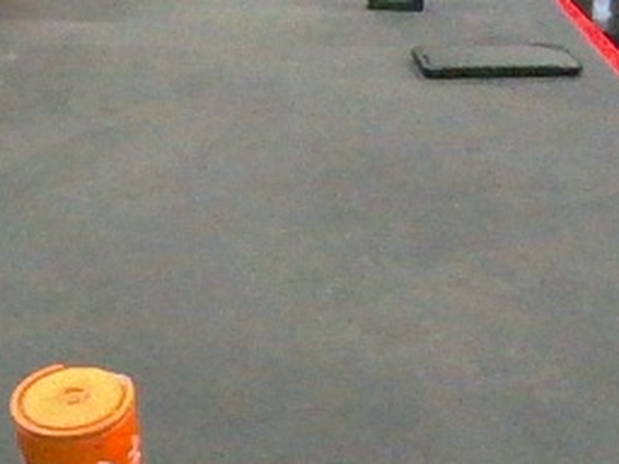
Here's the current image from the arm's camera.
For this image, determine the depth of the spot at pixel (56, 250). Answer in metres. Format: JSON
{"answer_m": 0.647}
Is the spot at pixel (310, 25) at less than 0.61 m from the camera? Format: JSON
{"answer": false}
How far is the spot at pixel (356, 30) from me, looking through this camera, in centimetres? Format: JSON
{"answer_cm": 120.6}
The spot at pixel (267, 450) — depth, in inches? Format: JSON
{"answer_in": 17.9}
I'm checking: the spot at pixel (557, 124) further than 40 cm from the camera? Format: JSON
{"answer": true}
